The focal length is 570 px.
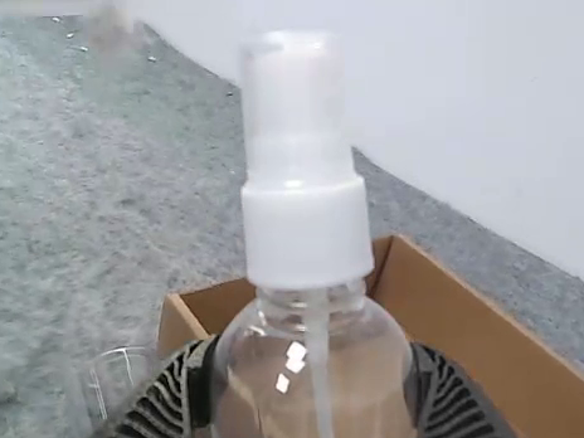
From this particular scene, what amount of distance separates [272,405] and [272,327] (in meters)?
0.014

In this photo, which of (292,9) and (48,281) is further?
(292,9)

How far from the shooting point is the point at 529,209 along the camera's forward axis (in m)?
0.470

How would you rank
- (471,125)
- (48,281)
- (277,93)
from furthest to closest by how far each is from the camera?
1. (471,125)
2. (48,281)
3. (277,93)

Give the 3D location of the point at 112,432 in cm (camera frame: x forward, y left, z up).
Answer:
(9.7, 3.0, -3.6)

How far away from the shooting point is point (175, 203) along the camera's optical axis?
0.446 m

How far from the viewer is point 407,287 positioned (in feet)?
1.187

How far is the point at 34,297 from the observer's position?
1.105 feet

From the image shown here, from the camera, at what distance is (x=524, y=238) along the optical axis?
0.487 meters

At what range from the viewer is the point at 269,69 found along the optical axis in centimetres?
9.3

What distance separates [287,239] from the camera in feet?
0.322

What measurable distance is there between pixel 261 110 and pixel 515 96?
15.56 inches

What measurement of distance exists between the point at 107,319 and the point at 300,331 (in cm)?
25.8

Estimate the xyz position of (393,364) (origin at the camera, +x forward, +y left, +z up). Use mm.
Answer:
(107, -19, -28)

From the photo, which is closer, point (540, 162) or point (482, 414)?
point (482, 414)

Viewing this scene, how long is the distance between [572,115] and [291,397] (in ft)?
1.278

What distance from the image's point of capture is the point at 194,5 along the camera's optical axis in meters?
0.695
